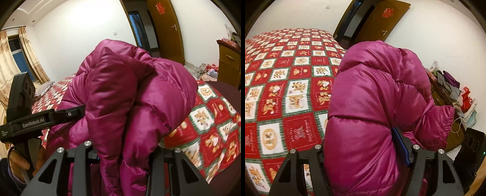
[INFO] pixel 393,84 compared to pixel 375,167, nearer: pixel 375,167
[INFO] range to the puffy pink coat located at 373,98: 8.8 cm
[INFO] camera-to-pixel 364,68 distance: 9.3 cm
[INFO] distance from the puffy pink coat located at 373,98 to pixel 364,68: 3.3 cm
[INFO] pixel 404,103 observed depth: 11.1 cm
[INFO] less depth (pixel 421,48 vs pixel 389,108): pixel 389,108
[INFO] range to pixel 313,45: 45.9 cm
